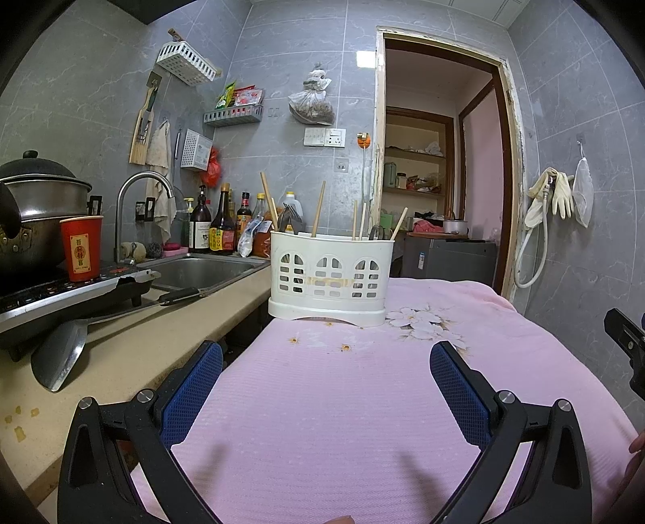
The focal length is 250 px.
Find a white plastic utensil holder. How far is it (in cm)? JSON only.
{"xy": [329, 278], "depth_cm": 34.1}
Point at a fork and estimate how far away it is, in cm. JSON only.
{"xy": [294, 220], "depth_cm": 88.9}
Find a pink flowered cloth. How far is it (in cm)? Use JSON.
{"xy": [335, 411], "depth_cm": 17.0}
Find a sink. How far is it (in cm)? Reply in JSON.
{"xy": [202, 270], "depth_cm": 77.4}
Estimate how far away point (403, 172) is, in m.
2.102
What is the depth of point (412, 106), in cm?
183.9
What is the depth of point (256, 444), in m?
0.129
